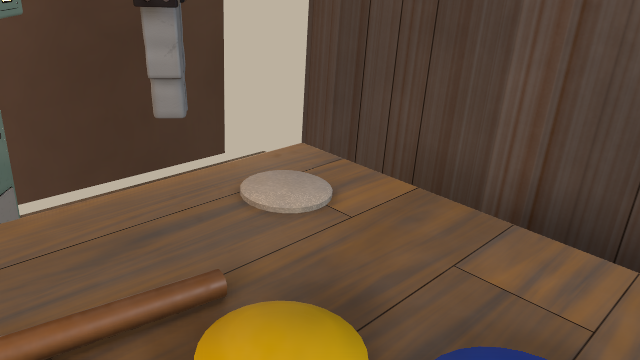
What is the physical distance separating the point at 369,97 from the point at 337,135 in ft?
0.785

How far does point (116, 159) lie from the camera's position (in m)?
2.448

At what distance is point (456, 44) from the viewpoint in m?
1.670

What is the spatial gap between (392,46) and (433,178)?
1.609 ft

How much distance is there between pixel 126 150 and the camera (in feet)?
8.104

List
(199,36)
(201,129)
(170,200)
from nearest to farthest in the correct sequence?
(170,200) → (199,36) → (201,129)

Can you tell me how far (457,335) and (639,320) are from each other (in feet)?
0.586

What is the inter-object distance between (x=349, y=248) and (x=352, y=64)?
1522mm

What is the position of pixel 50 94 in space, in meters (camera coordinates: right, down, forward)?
(-1.110, -0.352, 2.142)

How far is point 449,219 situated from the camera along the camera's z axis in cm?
63.9

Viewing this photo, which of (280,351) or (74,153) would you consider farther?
(74,153)

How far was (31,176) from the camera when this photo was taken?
7.190 feet

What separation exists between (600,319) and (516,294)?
0.240 feet

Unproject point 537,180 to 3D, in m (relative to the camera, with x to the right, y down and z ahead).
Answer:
(0.665, 0.002, 1.592)

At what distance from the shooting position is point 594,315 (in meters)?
0.476

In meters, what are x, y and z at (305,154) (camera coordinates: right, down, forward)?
(-0.023, -0.040, 0.817)

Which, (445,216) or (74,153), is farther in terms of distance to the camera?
(74,153)

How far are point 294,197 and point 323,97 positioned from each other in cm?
153.6

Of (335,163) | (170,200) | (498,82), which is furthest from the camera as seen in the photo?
(498,82)

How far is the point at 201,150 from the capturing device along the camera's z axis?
278.8cm

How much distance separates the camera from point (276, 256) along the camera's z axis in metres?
0.535

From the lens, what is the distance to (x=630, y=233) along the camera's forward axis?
4.737 feet

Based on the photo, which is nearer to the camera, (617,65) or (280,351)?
(280,351)
